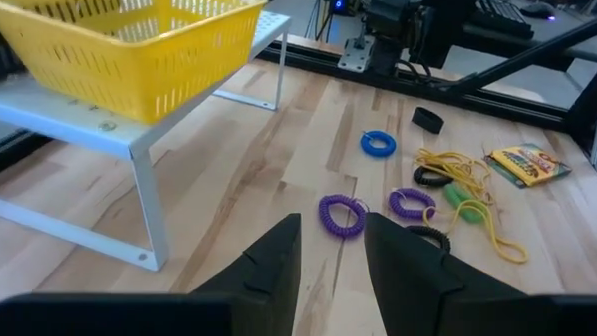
[request] the spot at (230, 118) or the spot at (68, 286) nearer to camera
[reply] the spot at (68, 286)
[request] Need the farther of the spot at (14, 188) and the spot at (417, 125) from the camera.
[reply] the spot at (417, 125)
[request] Work out which of the spot at (79, 24) and the spot at (580, 246) is closer to the camera.
[reply] the spot at (79, 24)
[request] What's the depth of the spot at (304, 264) in this frame?
[reply] approx. 11.8 in
[request] What is the direct line distance between the spot at (14, 188) and the spot at (580, 246)?
[reply] approx. 24.1 in
